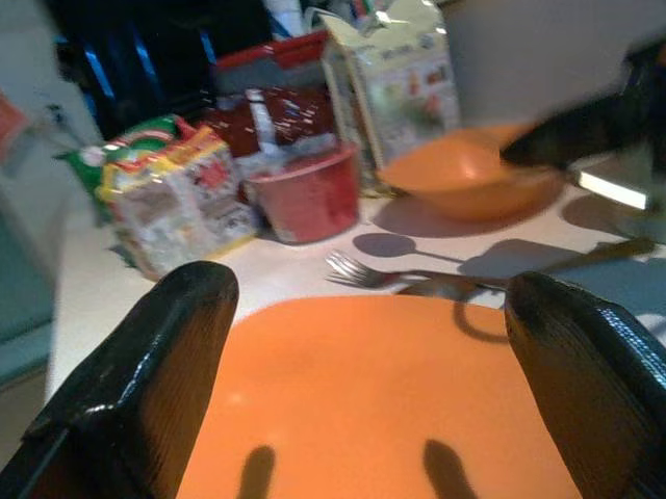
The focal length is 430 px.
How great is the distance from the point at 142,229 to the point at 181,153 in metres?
0.097

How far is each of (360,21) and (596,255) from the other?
0.399 meters

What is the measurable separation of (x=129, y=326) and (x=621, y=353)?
0.256ft

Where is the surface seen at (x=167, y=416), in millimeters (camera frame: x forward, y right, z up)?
(68, -27, -27)

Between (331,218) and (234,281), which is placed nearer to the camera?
(234,281)

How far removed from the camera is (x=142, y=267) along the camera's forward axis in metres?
0.482

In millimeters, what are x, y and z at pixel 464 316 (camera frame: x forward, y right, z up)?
(247, 75, -40)

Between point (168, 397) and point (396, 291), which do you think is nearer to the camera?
point (168, 397)

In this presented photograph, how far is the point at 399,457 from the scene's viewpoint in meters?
0.183

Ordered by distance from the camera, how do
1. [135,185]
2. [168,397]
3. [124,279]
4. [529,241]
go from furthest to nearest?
[124,279]
[135,185]
[529,241]
[168,397]

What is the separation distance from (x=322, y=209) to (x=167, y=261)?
0.180 meters

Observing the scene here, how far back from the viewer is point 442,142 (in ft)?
1.580

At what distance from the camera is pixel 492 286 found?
0.932 ft

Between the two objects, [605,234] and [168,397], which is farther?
[605,234]

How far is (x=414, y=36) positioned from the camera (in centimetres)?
48.5

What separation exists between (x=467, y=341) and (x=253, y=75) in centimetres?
46.4

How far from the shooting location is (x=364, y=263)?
37.7 centimetres

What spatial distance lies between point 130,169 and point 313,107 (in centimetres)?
22.1

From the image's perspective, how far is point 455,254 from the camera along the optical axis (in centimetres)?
34.5

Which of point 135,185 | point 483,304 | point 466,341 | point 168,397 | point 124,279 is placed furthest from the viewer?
point 124,279

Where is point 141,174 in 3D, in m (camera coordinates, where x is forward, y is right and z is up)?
(0.449, -0.207, 0.079)

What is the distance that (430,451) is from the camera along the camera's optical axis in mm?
181

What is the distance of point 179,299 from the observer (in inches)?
2.98
